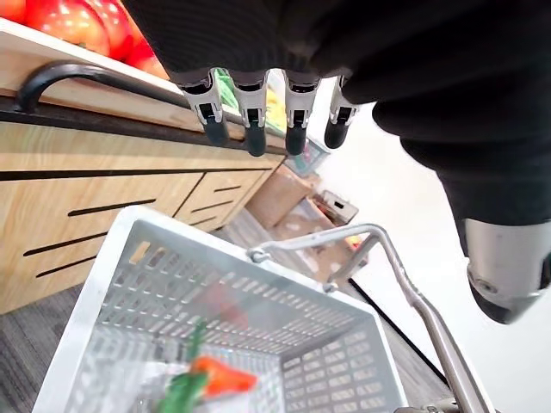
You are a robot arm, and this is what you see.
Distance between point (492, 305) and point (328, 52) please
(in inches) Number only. 5
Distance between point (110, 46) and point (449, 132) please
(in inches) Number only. 13
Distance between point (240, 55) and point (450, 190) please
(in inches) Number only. 3
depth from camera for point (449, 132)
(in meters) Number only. 0.06
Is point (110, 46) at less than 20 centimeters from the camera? no
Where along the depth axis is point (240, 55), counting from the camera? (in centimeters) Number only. 8
